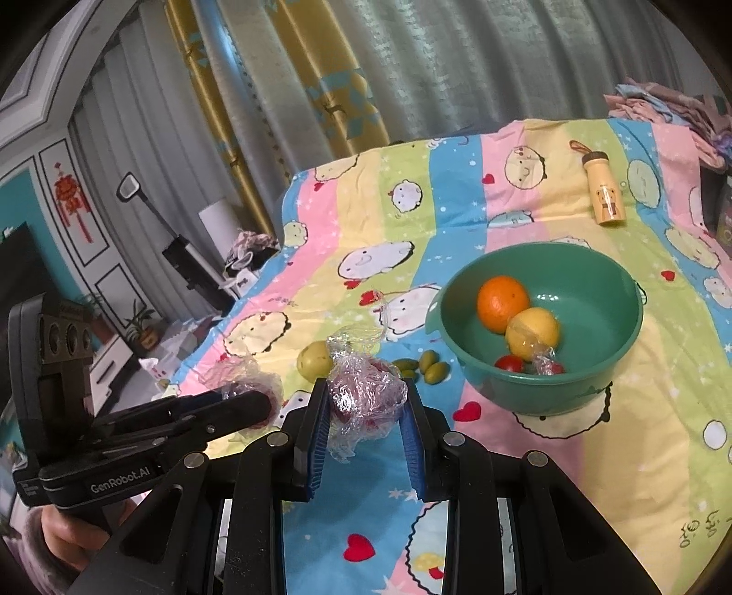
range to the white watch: can't see any white watch
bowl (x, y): (x=590, y=293)
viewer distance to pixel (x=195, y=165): 45.5 inches
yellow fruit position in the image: (x=532, y=332)
